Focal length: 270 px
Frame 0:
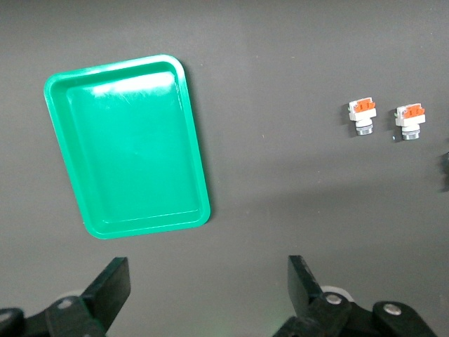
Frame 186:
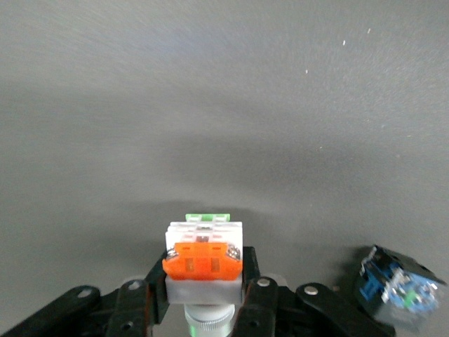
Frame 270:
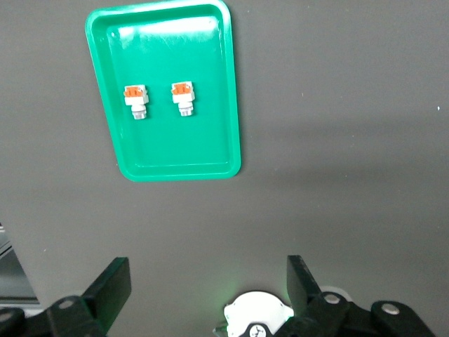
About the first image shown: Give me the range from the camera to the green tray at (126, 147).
About 54 cm from the camera.
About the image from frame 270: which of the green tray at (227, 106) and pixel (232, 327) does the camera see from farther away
Pixel (232, 327) sits farther back.
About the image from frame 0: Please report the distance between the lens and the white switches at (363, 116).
The camera is 48 cm from the white switches at (363, 116).
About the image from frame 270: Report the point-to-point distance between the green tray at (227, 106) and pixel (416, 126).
Just about 37 cm.
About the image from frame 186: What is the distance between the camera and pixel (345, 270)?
Close to 19 cm.
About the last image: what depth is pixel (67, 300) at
Looks like 11 cm.
